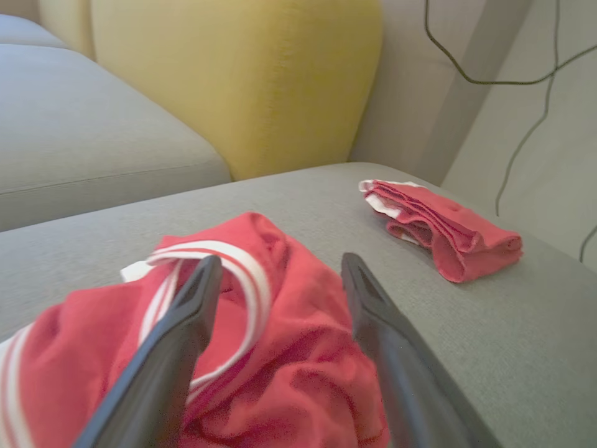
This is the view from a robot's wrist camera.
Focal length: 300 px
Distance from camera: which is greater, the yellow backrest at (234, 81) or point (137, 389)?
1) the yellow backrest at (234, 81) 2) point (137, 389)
1) the yellow backrest at (234, 81)
